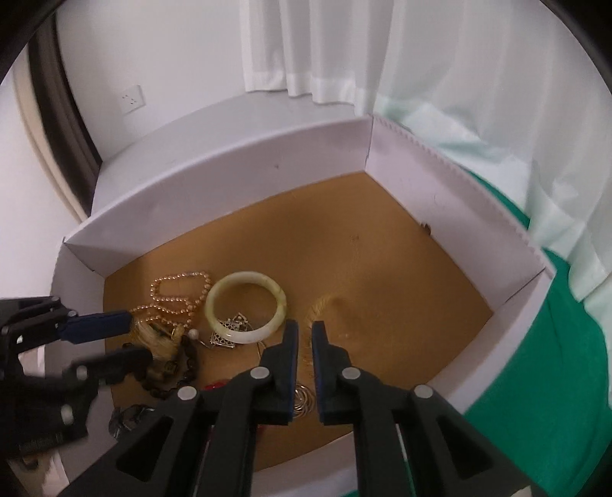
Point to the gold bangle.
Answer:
(325,306)

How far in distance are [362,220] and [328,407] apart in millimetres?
241

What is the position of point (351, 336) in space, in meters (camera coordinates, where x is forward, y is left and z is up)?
(0.204, -0.045, -0.066)

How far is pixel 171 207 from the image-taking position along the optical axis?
254mm

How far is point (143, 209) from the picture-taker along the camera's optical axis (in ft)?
0.77

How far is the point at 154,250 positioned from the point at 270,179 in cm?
18.3

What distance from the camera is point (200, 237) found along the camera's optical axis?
0.28 m

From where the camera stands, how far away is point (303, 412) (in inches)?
6.59

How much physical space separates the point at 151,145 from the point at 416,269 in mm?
714

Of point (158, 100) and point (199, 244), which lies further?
point (158, 100)

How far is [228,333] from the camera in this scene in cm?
18.9

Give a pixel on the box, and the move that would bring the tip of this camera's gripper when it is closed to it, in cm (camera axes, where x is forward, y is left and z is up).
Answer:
(230, 184), offset (14.3, 9.1, 13.7)

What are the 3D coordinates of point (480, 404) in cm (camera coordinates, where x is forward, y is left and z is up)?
(16.0, -19.0, -14.9)

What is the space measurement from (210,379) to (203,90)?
852mm

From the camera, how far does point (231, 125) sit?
503 millimetres

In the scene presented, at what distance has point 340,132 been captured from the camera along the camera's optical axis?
0.923ft

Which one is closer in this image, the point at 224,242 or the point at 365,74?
the point at 224,242

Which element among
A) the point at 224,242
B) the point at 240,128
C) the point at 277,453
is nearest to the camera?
the point at 277,453

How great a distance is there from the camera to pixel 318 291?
22.6 centimetres
